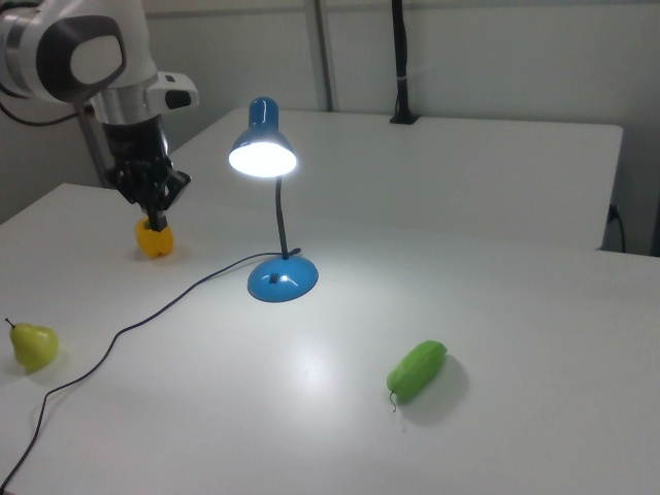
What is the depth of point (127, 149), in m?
0.800
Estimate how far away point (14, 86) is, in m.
0.676
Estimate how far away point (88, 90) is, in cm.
68.0
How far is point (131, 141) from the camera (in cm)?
79.4
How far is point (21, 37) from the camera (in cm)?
64.3
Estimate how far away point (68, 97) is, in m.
0.673
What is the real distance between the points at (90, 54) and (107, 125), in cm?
15.1
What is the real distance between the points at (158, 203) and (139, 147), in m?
0.100
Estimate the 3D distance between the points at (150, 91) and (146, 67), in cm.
2.8
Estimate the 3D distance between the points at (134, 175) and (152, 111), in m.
0.108
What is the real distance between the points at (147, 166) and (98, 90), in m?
0.154
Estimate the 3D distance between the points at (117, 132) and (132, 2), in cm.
15.9
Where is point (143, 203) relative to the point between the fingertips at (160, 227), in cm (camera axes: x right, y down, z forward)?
-1.4, -3.2, -3.5
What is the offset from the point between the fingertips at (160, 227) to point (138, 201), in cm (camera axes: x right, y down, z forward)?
-2.4, -3.6, -2.5
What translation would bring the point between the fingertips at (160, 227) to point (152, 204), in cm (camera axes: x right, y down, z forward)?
-0.1, -3.0, -4.0
